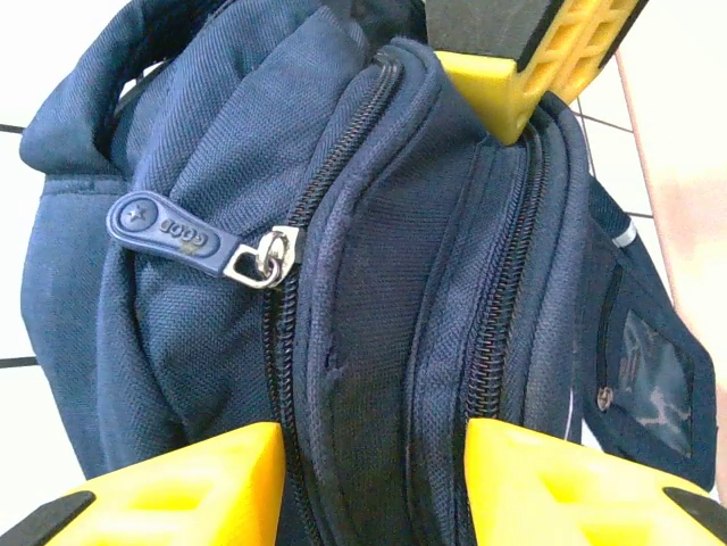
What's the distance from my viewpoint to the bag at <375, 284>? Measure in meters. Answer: 0.103 m
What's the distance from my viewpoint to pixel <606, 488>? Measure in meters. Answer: 0.066 m
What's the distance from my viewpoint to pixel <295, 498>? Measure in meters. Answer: 0.098 m
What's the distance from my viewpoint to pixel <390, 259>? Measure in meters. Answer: 0.106 m
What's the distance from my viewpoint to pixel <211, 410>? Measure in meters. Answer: 0.100 m
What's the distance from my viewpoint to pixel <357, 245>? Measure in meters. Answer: 0.100 m
